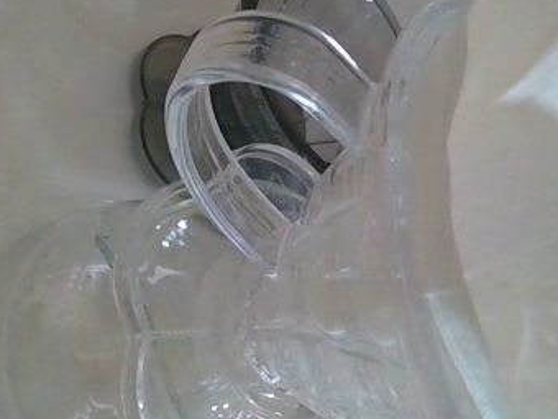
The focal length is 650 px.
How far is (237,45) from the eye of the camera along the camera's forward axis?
92mm

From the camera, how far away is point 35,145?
0.24 meters

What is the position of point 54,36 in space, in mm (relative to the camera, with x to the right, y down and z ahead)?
(-87, -67, 259)

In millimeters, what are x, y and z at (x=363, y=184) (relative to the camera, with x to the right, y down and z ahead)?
(12, -3, 91)

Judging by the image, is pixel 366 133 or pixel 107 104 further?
pixel 107 104

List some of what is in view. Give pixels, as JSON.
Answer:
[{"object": "clear plastic dripper", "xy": [274, 390]}]

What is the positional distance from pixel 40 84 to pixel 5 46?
0.02 m

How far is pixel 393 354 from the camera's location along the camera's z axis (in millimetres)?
86

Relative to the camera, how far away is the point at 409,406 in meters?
0.09

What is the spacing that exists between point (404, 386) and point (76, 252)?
180 mm

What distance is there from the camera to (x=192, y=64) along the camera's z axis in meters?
0.09

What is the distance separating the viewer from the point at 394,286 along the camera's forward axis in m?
0.08

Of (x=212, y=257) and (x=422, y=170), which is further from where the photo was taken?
(x=212, y=257)

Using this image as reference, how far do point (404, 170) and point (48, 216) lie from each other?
0.18 metres

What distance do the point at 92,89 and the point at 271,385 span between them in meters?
0.17

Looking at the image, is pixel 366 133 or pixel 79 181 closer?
pixel 366 133

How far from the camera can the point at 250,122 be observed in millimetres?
234

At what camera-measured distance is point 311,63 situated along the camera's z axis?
93 mm
